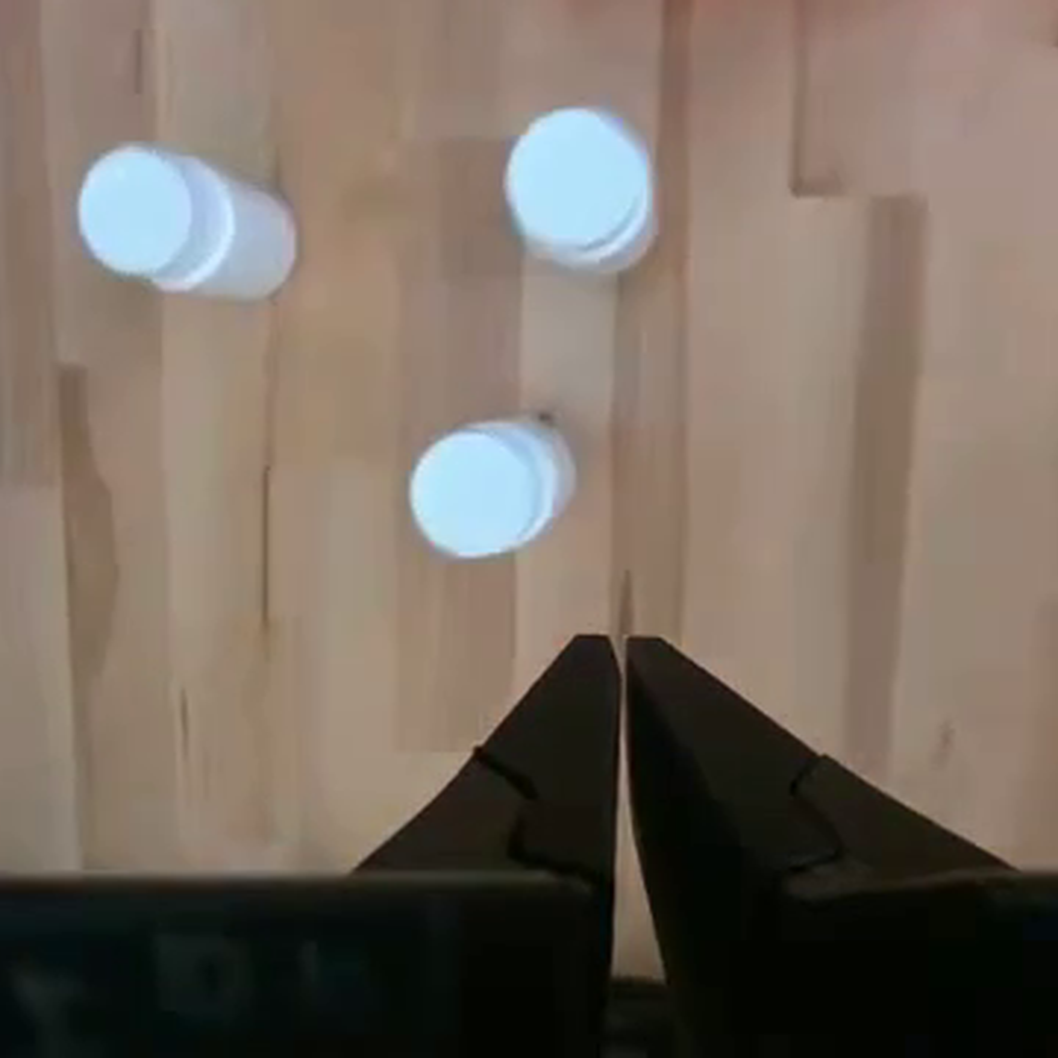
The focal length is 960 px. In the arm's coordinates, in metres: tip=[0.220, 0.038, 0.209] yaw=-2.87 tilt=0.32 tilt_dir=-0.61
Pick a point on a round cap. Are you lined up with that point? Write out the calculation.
Round cap: at (574, 163)
Spot straight below the gripper: (711, 508)
Offset right in the picture ≈ -0.034 m
Offset up in the picture ≈ 0.096 m
Picture right, in the arm's axes = (cos(yaw), sin(yaw)) = (cos(-2.87), sin(-2.87)) = (-0.963, -0.268)
Picture up, in the arm's axes = (-sin(yaw), cos(yaw)) = (0.268, -0.963)
Move = offset right × picture right + offset up × picture up = -0.034 × (-0.963, -0.268) + 0.096 × (0.268, -0.963) = (0.058, -0.083) m
Goal = tip + move = (0.220, 0.038) + (0.058, -0.083) = (0.278, -0.045) m
Length of the move = √(0.058² + (-0.083)²) = 0.101 m
Lined up (within 0.02 m)? 0.101 ≥ 0.02, so no
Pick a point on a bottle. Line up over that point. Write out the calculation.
Bottle: at (183, 230)
Spot straight below the gripper: (711, 508)
Offset right in the picture ≈ -0.144 m
Offset up in the picture ≈ 0.082 m
Picture right, in the arm's axes = (cos(yaw), sin(yaw)) = (cos(-2.87), sin(-2.87)) = (-0.963, -0.268)
Picture up, in the arm's axes = (-sin(yaw), cos(yaw)) = (0.268, -0.963)
Move = offset right × picture right + offset up × picture up = -0.144 × (-0.963, -0.268) + 0.082 × (0.268, -0.963) = (0.161, -0.040) m
Goal = tip + move = (0.220, 0.038) + (0.161, -0.040) = (0.381, -0.002) m
Length of the move = √(0.161² + (-0.040)²) = 0.166 m
Lined up already (within 0.02 m)? 0.166 ≥ 0.02, so no
